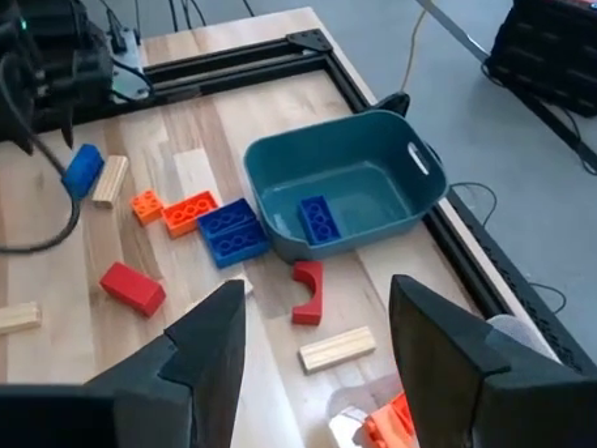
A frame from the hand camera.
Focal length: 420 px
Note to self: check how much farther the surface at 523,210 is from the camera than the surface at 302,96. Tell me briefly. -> About 40.2 inches.
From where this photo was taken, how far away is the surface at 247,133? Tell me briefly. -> Around 24.2 inches.
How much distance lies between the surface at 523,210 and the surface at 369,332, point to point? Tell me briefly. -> Roughly 58.2 inches in a straight line.
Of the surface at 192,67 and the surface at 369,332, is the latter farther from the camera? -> No
